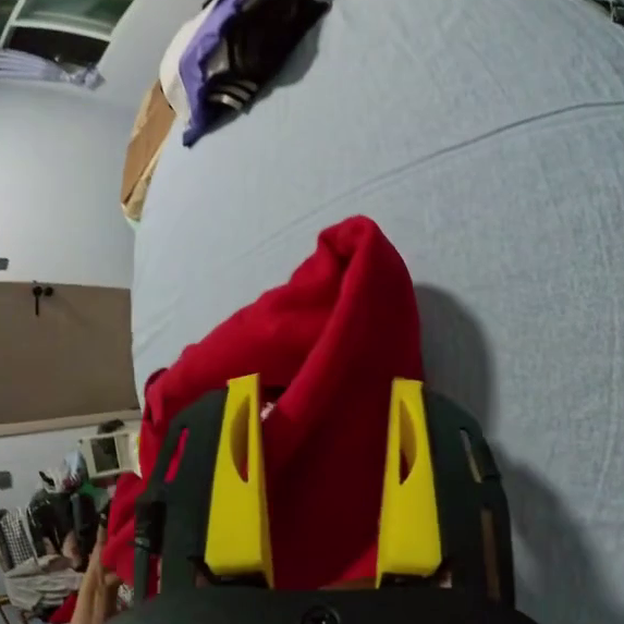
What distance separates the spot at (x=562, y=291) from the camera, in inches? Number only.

4.9

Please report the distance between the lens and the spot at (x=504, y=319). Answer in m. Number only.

0.146

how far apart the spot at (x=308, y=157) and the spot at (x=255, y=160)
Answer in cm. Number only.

8.4

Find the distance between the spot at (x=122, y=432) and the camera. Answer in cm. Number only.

146.7

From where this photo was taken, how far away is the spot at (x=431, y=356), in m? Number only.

0.166

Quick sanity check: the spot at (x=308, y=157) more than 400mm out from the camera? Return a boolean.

false

